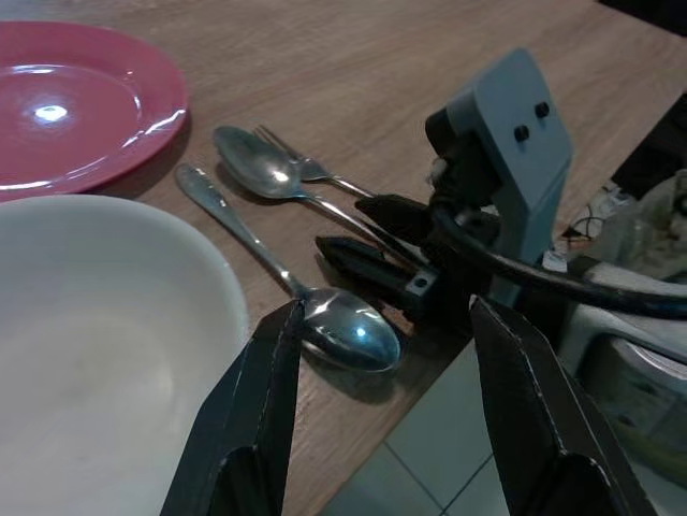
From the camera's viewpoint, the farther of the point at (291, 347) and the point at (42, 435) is the point at (42, 435).
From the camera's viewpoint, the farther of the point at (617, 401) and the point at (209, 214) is the point at (209, 214).
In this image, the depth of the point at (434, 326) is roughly 24.3 centimeters.
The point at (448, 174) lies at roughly 15.3 centimeters from the camera.
